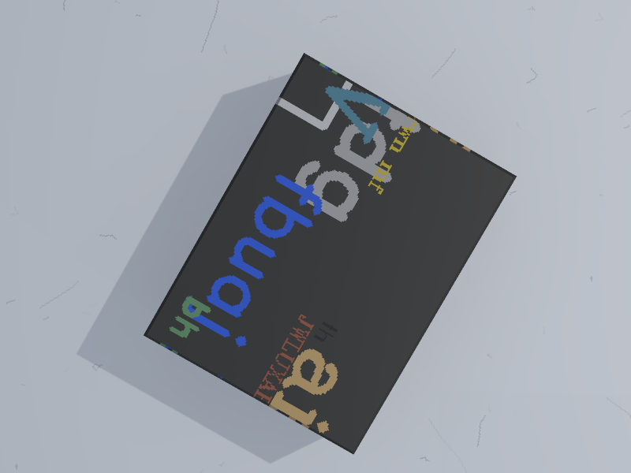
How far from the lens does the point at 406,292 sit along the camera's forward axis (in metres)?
0.217

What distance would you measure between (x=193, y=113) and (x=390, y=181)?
0.064 metres

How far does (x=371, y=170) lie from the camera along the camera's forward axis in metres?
0.216

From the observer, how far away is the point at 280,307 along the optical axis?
21.7 centimetres

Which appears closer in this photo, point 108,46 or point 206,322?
point 206,322

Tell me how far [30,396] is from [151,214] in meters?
0.064

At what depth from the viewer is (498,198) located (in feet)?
0.708

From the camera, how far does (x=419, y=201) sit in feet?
0.709

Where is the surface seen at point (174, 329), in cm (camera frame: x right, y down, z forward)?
(-3.6, 2.4, 21.8)

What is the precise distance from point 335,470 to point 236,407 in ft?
0.112

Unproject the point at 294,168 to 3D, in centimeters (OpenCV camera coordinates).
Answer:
(-0.5, -1.7, 21.6)

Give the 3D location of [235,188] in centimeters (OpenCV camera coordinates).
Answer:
(-2.0, -1.2, 21.6)

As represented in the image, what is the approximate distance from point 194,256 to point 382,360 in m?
0.055

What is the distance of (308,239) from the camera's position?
216mm

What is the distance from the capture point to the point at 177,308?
0.713 feet

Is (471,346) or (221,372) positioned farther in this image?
(471,346)

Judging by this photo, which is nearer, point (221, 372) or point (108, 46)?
point (221, 372)

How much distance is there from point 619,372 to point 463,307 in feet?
0.161

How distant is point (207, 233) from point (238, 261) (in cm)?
1.1

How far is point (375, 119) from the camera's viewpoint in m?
0.215

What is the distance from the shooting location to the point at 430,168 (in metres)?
0.216
